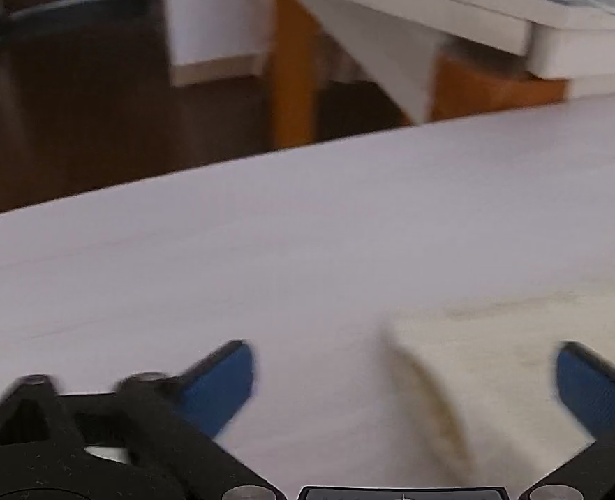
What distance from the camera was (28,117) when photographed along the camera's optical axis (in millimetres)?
1706

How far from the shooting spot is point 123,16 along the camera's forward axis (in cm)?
243.7

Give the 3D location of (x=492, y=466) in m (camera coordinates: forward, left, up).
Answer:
(0.163, -0.062, -0.077)

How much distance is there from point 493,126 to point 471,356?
0.197m

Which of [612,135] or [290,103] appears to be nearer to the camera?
[612,135]

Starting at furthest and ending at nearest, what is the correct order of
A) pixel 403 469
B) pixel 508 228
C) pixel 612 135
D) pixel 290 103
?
pixel 290 103 → pixel 612 135 → pixel 508 228 → pixel 403 469

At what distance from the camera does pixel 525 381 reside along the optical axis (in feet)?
0.617

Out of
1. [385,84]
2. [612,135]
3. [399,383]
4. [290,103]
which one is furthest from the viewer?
[290,103]

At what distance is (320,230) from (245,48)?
5.441 ft

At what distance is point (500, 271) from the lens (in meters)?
0.234

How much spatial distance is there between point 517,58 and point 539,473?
304 mm

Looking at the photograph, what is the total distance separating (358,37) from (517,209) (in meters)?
0.345

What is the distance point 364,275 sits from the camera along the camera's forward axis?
0.778 ft

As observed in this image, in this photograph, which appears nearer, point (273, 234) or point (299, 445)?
point (299, 445)

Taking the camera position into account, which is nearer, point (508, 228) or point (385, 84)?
point (508, 228)

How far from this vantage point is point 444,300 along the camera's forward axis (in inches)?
8.77

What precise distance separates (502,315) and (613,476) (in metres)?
0.162

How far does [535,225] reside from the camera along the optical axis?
258 mm

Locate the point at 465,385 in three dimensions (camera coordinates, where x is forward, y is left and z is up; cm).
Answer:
(19.0, -5.9, -5.3)

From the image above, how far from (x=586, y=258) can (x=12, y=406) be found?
0.251 m

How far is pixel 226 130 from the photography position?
5.103ft

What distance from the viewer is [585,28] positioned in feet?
0.992

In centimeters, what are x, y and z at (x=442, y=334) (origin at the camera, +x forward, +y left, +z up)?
(20.9, -5.5, -3.5)
